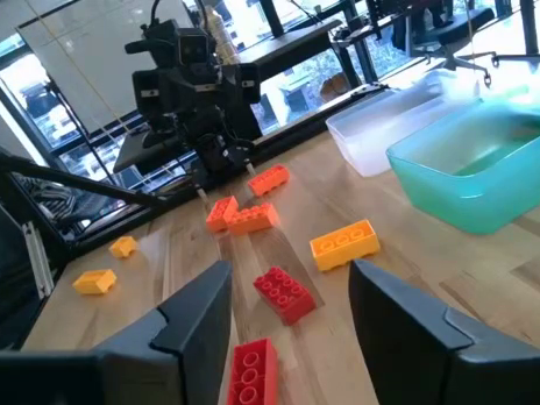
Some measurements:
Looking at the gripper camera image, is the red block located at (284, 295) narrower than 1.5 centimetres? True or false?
false

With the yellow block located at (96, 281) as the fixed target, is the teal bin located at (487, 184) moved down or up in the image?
down

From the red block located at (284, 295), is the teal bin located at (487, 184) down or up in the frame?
up

